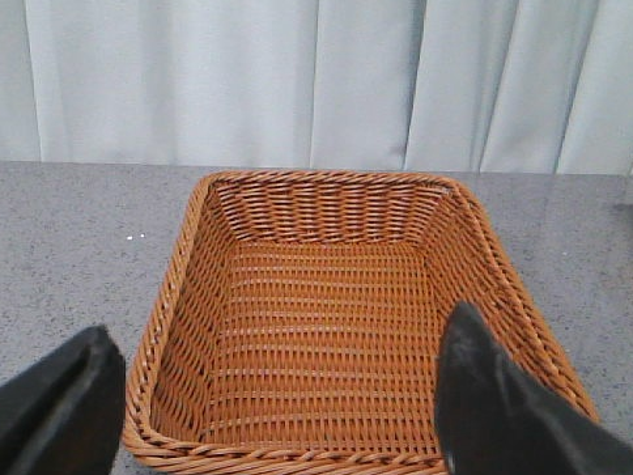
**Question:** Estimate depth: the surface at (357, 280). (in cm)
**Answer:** 54.7 cm

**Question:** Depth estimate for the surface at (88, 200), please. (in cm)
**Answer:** 67.4 cm

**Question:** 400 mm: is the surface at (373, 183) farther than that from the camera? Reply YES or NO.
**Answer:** YES

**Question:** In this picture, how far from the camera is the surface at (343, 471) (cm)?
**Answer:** 30.0 cm

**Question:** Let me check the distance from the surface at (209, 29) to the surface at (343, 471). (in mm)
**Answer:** 521 mm

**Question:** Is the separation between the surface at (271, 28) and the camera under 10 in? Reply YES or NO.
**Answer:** NO

